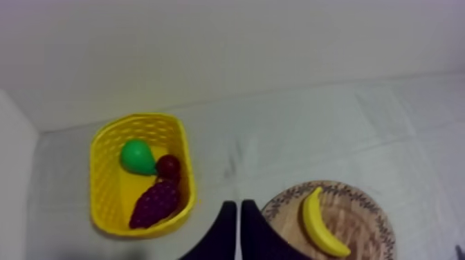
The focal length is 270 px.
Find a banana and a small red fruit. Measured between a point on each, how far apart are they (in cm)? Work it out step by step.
Banana: at (315, 225), depth ≈ 48.0 cm
Small red fruit: at (167, 166), depth ≈ 52.9 cm
Offset across the image ≈ 31.2 cm
Depth offset = 52.9 − 48.0 = 4.9 cm
Straight-line distance = √(offset across the image² + depth offset²) = √(31.2² + 4.9²) = 31.6 cm
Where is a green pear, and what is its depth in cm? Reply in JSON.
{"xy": [138, 155], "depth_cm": 52.0}
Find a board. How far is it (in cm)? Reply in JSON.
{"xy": [359, 220], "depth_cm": 49.2}
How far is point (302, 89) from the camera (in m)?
0.702
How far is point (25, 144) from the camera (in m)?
0.536
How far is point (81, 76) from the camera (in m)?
0.512
